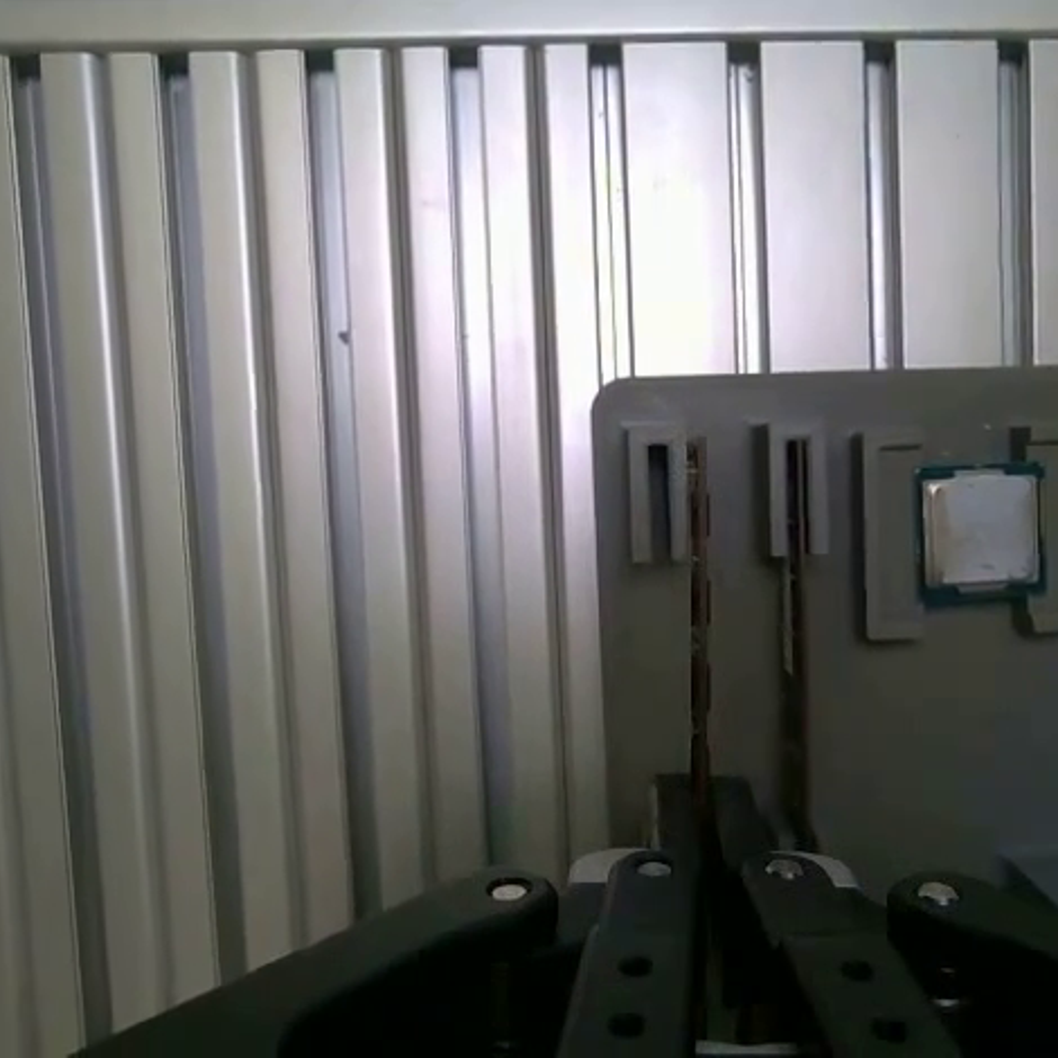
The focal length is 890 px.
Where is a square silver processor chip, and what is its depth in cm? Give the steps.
Location: (978, 512)
Opposite edges: (979, 469), (983, 590)
Apparent span = √((983 − 979)² + (590 − 469)²) = 121 px
Physical span ≈ 3.3 cm
Depth = focal length × physical span / apparent span = 890 × 3.3 / 121 = 24.3 cm
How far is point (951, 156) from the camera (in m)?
0.255
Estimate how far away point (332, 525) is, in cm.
25.3
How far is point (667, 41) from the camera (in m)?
0.250
